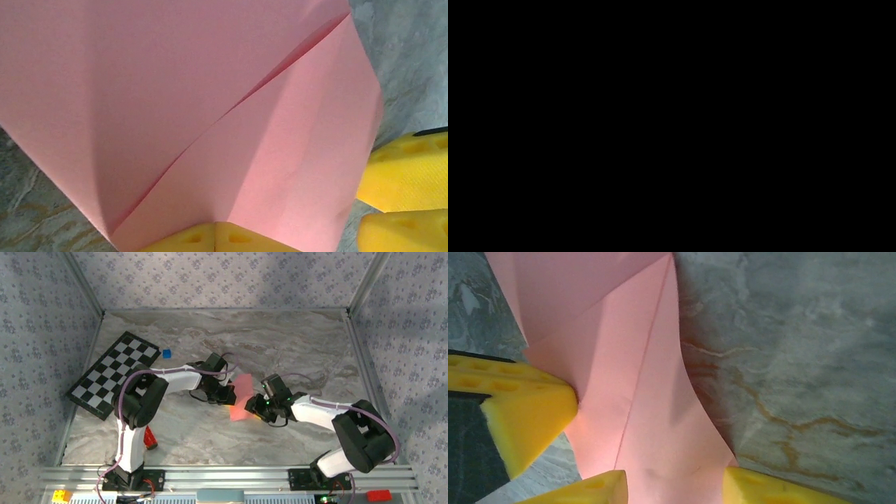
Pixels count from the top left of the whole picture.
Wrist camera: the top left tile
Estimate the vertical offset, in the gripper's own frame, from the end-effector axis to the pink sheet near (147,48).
Up by 5.7 cm
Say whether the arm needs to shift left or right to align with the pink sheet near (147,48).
Left
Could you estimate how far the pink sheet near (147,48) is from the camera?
Approximately 6.5 cm
